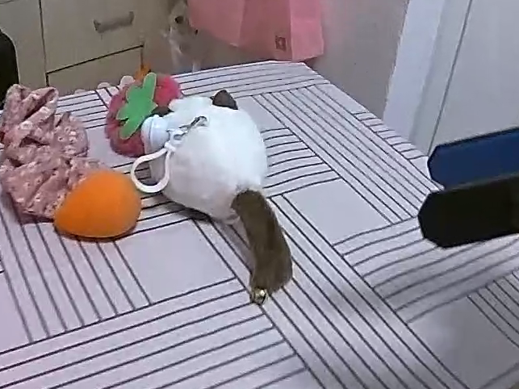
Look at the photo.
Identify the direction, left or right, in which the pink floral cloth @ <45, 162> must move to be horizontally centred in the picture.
Right.
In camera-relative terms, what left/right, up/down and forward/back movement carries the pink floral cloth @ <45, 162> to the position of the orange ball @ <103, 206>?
3.9 centimetres right, then 2.9 centimetres down, then 0.6 centimetres back.
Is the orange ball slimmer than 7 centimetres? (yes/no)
Yes.
